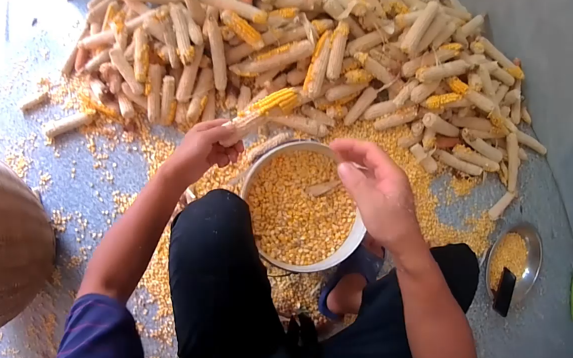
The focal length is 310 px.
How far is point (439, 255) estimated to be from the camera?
1.278 feet

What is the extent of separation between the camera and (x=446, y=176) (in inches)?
34.38

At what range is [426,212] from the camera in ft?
2.79

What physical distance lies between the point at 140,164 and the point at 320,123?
0.52 metres

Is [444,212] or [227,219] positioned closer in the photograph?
[227,219]

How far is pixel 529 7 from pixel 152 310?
5.058ft

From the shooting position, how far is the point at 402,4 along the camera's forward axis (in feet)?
2.46

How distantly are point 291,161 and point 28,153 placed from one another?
903 millimetres

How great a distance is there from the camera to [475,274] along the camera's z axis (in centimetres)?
38.2

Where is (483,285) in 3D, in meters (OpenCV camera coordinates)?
(0.671, 0.383, 0.856)

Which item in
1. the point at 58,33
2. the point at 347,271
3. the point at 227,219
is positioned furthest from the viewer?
the point at 58,33

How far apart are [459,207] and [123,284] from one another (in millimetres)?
919

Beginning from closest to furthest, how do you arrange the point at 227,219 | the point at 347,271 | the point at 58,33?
the point at 227,219 < the point at 347,271 < the point at 58,33

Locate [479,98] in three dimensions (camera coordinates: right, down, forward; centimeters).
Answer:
(52.8, -20.1, 69.6)

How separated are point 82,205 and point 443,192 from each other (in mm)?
1102

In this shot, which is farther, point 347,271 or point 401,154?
point 401,154

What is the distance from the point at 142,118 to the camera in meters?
0.81

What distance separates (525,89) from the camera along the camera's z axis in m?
0.87

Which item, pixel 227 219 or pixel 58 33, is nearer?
pixel 227 219

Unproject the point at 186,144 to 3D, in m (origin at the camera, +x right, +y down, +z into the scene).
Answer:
(-0.153, -0.050, 0.453)

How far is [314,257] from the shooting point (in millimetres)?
623

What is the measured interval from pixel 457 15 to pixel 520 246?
87.9 centimetres

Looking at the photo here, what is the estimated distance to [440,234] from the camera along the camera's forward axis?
0.84 metres
